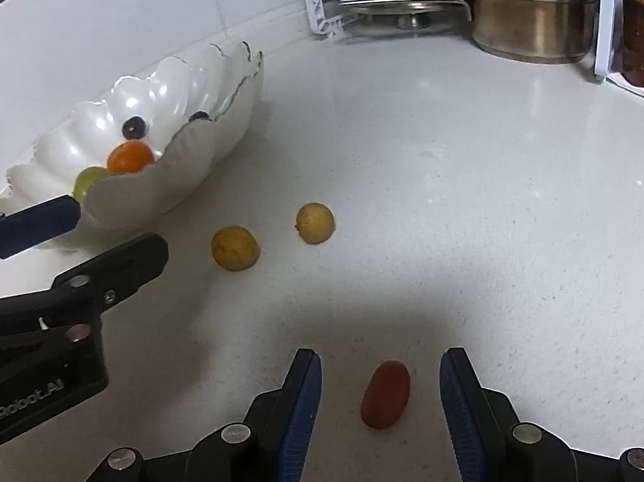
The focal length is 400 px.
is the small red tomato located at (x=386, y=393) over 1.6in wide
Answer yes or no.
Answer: no
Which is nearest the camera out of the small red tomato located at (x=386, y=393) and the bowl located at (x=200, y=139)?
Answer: the small red tomato
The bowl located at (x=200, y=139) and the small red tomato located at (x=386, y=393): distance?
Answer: 19.1cm
